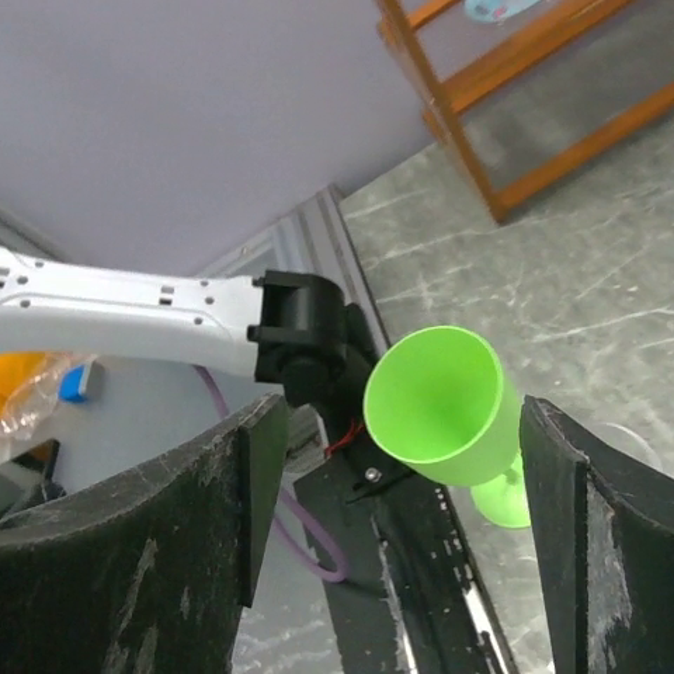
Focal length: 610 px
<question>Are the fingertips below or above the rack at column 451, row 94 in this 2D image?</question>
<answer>below</answer>
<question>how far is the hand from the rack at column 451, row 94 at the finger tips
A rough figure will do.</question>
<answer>0.40 m</answer>
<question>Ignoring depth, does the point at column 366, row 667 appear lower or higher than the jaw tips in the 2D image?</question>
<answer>lower</answer>
